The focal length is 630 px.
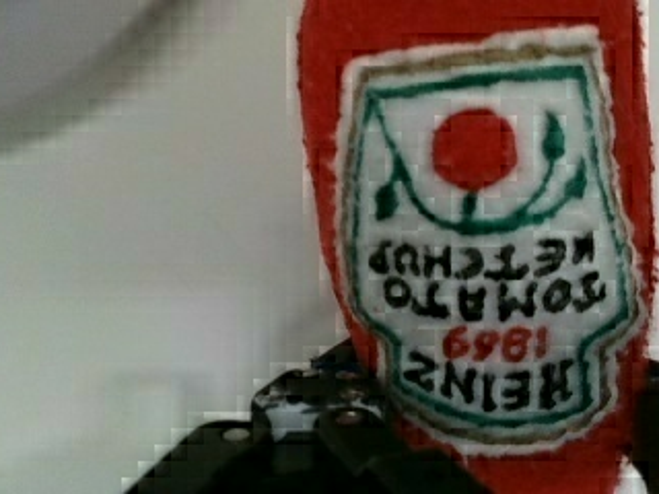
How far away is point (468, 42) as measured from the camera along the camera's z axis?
11.1 cm

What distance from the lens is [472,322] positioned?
120 millimetres

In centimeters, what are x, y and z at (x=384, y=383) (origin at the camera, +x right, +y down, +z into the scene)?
(1.1, 2.7, 12.4)

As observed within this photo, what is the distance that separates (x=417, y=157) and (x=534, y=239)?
0.03 metres

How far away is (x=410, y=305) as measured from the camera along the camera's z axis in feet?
0.40

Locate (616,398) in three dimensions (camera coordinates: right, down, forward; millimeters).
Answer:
(57, 30, 124)

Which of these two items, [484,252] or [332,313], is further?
[332,313]

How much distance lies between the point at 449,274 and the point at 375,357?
0.91 inches

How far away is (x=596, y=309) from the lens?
0.12 meters

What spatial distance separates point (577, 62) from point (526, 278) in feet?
0.13

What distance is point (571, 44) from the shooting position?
0.11m

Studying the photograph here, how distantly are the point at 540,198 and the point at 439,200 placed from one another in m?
0.02

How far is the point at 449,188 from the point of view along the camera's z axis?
115 mm

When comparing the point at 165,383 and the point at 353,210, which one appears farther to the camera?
the point at 165,383

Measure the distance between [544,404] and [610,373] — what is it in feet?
0.05

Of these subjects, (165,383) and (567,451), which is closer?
(567,451)

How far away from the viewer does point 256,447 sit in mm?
101

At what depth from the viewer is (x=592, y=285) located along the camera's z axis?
118 mm

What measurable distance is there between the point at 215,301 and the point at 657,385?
0.430ft

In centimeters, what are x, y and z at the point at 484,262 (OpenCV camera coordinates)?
(2.9, 0.3, 11.7)

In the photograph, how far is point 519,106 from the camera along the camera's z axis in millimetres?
111
